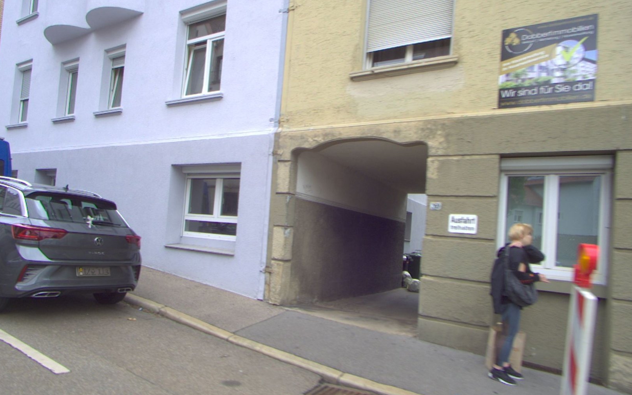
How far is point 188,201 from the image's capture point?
8.15 m

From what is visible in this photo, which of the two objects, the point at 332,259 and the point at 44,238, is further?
the point at 332,259

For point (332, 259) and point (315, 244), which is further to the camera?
point (332, 259)

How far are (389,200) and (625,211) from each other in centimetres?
688

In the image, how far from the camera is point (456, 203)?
16.9ft

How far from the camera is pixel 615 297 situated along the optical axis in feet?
14.1

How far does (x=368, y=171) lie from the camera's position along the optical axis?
29.3 ft

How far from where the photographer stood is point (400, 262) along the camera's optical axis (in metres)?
12.2

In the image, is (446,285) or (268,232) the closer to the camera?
(446,285)

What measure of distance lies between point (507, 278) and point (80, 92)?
34.7 feet

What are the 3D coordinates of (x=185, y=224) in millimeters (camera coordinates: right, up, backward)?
(-2787, -561, -8119)

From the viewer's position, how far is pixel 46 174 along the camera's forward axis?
10.8 meters

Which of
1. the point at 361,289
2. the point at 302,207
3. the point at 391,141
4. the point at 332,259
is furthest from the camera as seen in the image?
the point at 361,289

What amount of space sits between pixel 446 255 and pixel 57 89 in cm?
1098

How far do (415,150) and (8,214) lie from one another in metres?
5.80

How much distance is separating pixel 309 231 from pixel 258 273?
1.20 meters

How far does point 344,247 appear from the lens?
8.44 metres

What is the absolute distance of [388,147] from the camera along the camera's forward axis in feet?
21.4

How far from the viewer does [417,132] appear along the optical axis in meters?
5.50

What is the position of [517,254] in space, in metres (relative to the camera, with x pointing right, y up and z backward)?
(2.11, -0.58, -4.14)

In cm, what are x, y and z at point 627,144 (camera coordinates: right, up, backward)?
(338, 55, -438)

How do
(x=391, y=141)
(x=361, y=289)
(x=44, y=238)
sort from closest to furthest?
(x=44, y=238), (x=391, y=141), (x=361, y=289)

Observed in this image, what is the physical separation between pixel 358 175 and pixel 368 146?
8.30 ft
